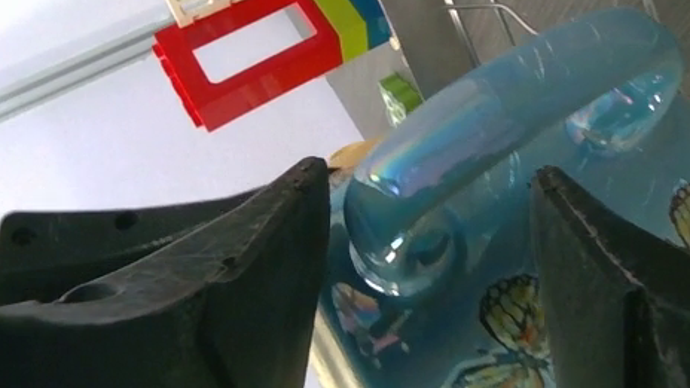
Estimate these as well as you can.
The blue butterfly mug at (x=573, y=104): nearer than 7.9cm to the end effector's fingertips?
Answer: Yes.
